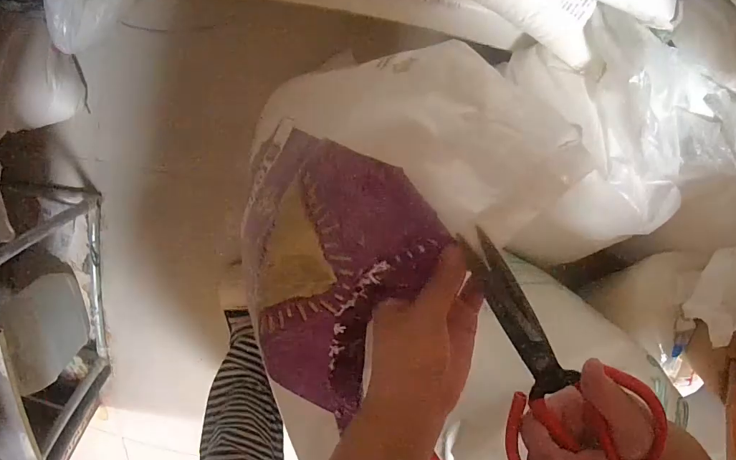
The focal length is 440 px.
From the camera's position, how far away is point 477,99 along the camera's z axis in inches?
11.90

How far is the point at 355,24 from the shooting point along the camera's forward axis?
2.460ft

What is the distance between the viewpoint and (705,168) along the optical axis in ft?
1.598

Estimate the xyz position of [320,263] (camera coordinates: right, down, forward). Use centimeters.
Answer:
(-4.2, 2.9, 38.4)

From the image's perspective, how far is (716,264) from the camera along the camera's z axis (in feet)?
1.581

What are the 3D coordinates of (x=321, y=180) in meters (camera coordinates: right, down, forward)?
(-0.040, -0.042, 0.377)

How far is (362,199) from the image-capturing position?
0.357 meters

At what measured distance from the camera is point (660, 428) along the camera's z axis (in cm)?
21.8

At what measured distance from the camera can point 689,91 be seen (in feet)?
1.505

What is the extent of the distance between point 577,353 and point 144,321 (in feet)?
3.120

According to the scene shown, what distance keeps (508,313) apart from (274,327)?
224 millimetres

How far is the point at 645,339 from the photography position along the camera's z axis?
2.057ft

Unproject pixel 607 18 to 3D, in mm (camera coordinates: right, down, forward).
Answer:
(302, -280, 466)

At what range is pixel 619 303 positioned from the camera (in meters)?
0.707
